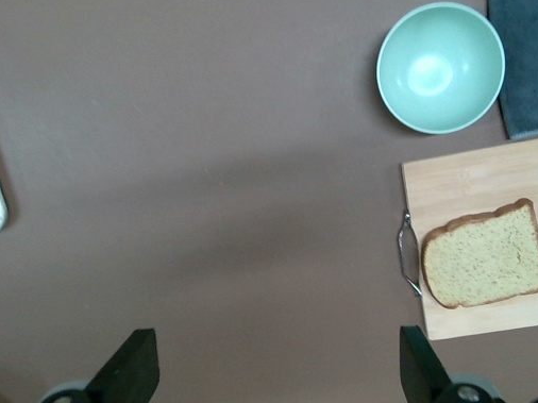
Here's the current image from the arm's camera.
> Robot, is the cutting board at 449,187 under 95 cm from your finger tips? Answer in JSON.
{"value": true}
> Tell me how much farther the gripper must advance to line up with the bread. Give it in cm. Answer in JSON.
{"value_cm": 32.1}
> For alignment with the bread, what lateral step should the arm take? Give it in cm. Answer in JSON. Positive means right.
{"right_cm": 22.9}
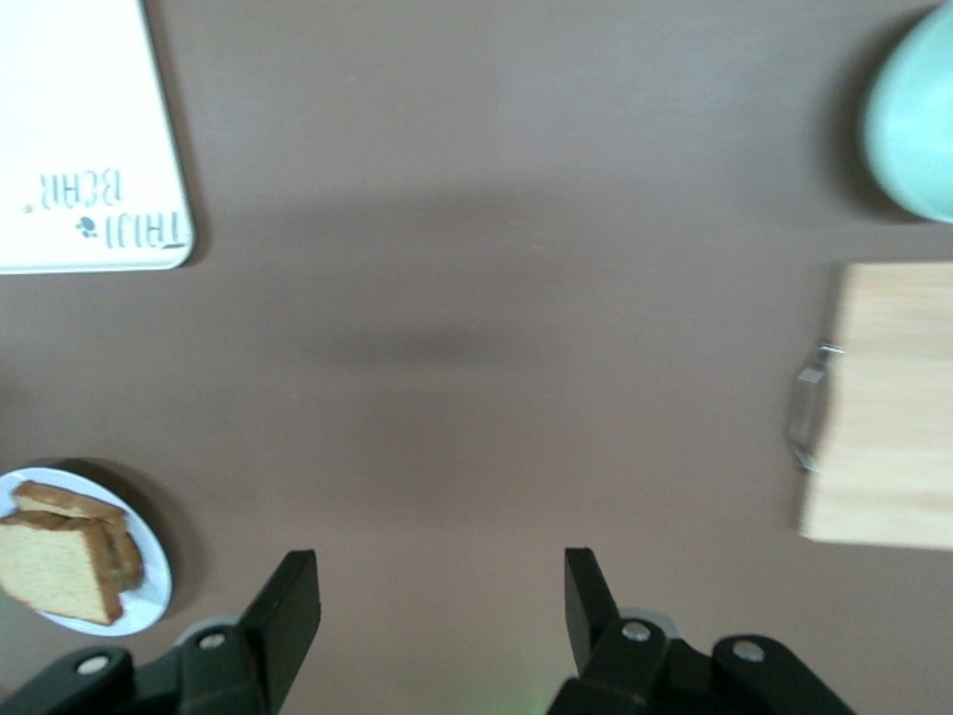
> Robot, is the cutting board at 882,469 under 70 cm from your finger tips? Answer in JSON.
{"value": true}
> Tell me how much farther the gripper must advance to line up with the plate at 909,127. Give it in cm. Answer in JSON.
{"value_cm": 22.9}
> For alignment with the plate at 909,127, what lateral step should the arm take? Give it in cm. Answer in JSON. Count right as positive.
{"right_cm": 29.3}
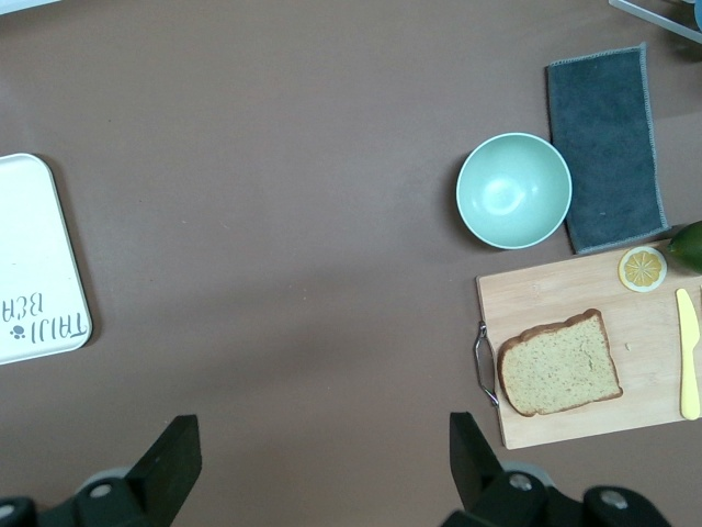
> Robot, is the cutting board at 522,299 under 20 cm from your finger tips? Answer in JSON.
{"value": false}
